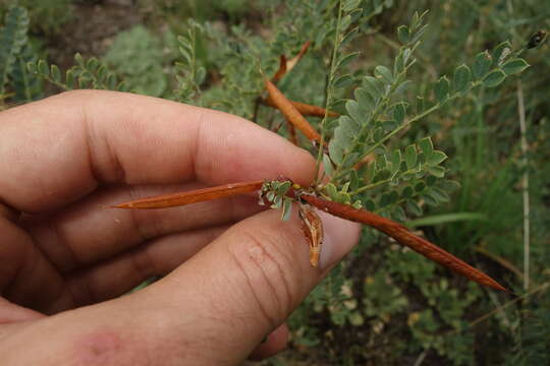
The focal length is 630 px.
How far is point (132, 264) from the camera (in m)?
0.21
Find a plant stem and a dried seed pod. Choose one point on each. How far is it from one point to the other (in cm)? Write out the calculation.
Plant stem: pixel (524, 185), depth ≈ 24.0 cm
Dried seed pod: pixel (404, 239), depth ≈ 13.4 cm
Gap in the image plane ≈ 6.9 cm
Depth gap = 24.0 - 13.4 = 10.6 cm
Distance = √(gap in the image plane² + depth gap²) = √(6.9² + 10.6²) = 12.6 cm
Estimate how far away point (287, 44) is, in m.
0.19
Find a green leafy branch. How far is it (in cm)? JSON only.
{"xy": [391, 120], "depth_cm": 13.8}
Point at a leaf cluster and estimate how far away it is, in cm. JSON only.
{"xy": [79, 75], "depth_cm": 18.9}
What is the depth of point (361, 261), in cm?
26.8
